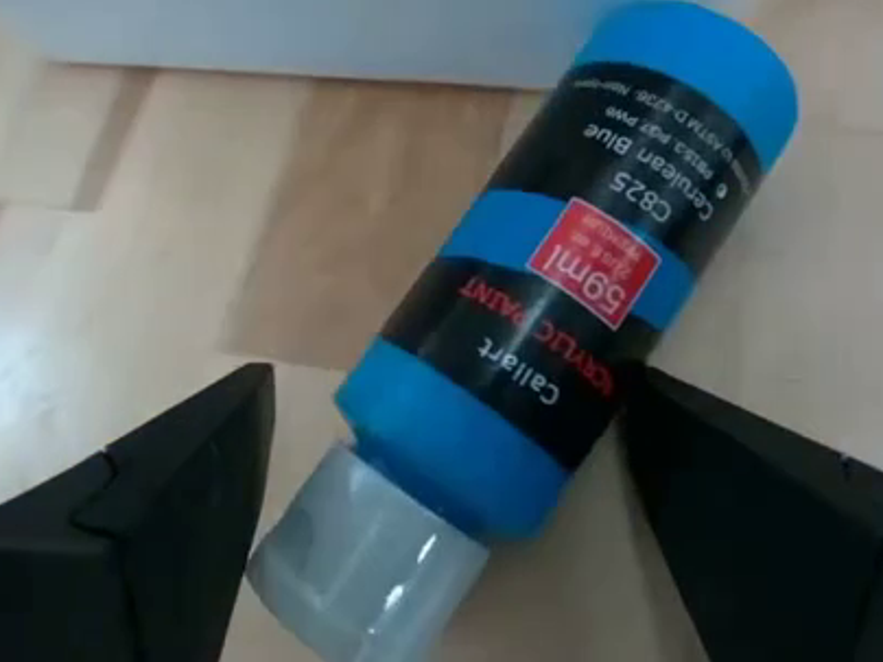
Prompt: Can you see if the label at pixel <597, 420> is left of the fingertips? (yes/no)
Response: No.

